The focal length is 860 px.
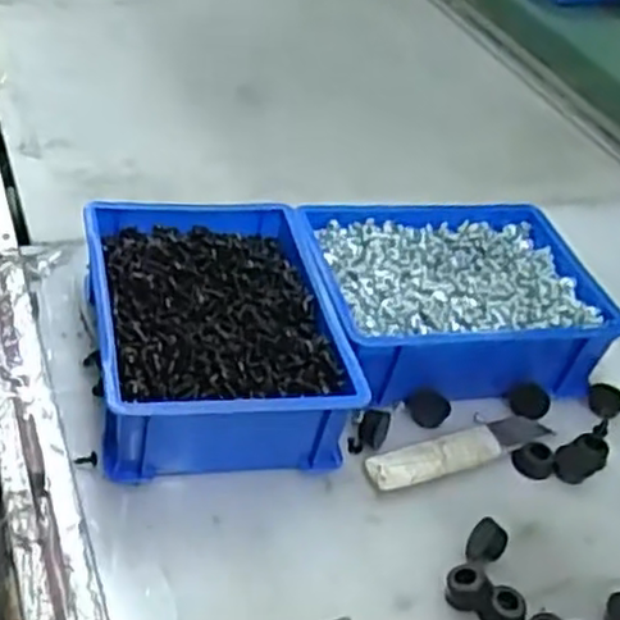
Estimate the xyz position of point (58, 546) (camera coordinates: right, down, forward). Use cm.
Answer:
(-13.3, 12.4, 43.7)

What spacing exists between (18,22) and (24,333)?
482 mm

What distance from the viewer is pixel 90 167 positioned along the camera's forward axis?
2.340 feet

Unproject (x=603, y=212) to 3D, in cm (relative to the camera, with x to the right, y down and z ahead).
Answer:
(26.1, -8.7, 82.1)

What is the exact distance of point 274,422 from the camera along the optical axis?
464mm

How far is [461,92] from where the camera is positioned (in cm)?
90.8

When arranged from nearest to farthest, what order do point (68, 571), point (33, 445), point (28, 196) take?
point (68, 571) → point (33, 445) → point (28, 196)

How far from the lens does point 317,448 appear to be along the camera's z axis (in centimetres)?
49.8

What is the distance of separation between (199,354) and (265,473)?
0.084 m

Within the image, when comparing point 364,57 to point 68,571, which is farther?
point 364,57

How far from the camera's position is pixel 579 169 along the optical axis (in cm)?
85.7

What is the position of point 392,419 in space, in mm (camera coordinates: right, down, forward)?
(50, 70, 553)

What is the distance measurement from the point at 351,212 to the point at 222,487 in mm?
230

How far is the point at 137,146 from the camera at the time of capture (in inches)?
33.24

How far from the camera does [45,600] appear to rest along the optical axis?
0.410 meters

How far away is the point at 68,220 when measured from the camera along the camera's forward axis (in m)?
0.669

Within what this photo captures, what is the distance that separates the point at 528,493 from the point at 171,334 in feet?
0.773

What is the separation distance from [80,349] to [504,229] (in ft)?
1.056

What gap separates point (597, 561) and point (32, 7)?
2.593ft

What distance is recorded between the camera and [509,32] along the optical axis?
108.2cm

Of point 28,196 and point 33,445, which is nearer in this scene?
point 33,445

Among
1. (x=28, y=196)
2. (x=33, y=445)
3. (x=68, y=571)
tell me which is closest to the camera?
(x=68, y=571)
